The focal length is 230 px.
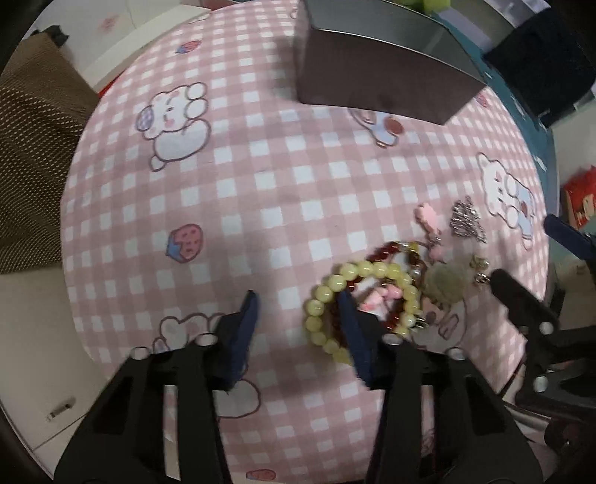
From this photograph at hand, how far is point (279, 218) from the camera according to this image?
5.33 inches

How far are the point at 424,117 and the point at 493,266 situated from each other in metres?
0.147

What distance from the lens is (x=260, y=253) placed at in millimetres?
131

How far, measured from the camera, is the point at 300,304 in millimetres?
130

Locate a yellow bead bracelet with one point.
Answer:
(357, 275)

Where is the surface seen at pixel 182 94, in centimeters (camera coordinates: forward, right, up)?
(14.0, -9.4, 11.7)

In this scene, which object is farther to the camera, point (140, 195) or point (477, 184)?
point (477, 184)

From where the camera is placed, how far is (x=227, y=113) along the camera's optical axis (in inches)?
5.56

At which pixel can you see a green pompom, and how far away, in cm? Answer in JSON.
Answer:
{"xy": [444, 280], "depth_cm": 13.5}

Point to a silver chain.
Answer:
(465, 219)

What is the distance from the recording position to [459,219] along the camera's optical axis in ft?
0.496

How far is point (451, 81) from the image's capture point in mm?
106

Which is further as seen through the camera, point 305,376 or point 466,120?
point 466,120

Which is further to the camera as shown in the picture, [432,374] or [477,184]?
[477,184]

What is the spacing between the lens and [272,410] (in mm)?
118

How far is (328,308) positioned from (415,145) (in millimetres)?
140

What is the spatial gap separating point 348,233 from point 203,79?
0.558ft

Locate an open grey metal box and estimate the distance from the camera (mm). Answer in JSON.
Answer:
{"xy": [376, 70], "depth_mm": 111}

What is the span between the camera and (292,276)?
13.2 cm

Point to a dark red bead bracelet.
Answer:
(387,251)

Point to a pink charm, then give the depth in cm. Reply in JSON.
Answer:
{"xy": [428, 219], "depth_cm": 14.6}

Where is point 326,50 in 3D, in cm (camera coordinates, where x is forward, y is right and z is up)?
(9.7, 1.6, 10.8)

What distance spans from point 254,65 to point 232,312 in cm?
19.2
